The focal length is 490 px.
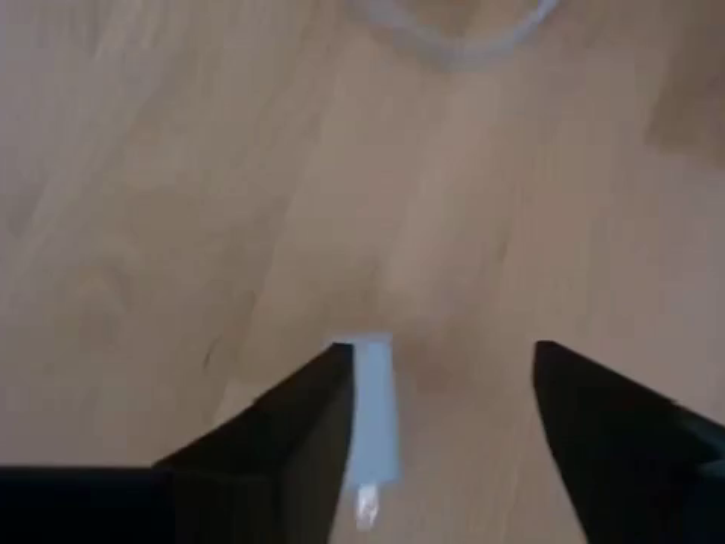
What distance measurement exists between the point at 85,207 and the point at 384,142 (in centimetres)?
11.4

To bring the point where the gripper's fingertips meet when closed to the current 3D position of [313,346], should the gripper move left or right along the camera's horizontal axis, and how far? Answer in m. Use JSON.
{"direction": "left", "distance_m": 0.036}

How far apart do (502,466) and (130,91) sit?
20.3cm

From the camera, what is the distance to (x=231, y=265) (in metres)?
0.188

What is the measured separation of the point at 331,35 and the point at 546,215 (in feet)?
0.369

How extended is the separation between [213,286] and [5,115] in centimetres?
9.6

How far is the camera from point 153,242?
187mm

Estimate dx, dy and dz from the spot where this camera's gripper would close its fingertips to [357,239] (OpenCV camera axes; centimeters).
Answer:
(-2.0, -3.3, 8.4)

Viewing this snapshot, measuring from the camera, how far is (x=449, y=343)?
191 mm

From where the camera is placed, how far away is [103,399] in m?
0.182

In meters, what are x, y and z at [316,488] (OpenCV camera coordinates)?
(-0.007, 0.033, 0.075)

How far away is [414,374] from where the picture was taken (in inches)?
7.48

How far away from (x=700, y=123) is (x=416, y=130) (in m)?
0.127

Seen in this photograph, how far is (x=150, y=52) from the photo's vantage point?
0.191 m

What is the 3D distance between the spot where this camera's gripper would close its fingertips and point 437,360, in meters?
0.085

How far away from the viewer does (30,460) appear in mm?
179

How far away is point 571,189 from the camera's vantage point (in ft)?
0.650

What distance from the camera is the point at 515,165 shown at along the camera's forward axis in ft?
0.648

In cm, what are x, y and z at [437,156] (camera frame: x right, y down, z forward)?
(3.0, -4.6, 19.6)

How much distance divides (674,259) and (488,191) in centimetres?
8.6

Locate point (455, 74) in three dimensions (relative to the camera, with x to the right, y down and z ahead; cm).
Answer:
(3.8, -8.1, 19.8)

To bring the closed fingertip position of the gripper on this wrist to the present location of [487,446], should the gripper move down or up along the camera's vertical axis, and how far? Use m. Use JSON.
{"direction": "down", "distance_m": 0.049}
